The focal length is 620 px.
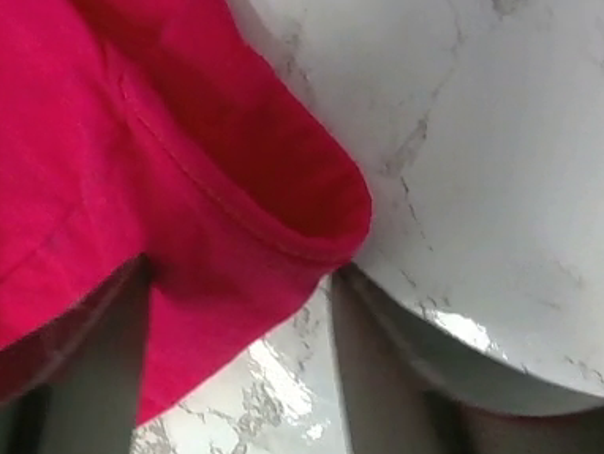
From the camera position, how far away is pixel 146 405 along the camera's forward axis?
7.21 inches

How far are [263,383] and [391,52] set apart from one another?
99 millimetres

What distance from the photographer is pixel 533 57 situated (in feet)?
0.395

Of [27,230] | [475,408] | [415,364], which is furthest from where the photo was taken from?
[27,230]

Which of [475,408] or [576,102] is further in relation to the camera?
[576,102]

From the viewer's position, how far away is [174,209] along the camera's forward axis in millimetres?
144

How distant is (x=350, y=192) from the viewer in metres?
0.140

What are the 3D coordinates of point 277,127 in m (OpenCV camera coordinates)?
(-0.006, -0.023, 0.139)

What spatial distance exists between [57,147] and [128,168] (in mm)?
31

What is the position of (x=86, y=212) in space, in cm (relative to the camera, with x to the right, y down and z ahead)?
(-5.9, -0.4, 16.3)

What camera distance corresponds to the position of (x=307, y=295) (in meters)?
0.147

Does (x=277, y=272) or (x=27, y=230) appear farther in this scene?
(x=27, y=230)

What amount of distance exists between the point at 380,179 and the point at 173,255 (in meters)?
0.052

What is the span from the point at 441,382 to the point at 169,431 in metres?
0.144

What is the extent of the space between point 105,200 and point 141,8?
4.7cm

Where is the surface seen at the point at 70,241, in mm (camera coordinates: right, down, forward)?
(-66, 4, 172)

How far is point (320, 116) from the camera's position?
0.140m

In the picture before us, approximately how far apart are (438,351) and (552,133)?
5.7 cm

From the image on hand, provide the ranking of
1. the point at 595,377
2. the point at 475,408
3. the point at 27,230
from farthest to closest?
the point at 27,230 > the point at 595,377 > the point at 475,408

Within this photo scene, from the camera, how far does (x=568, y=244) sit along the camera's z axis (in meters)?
0.132

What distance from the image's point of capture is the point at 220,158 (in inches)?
5.55

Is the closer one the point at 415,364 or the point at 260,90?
the point at 415,364

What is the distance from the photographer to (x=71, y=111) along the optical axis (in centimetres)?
15.3
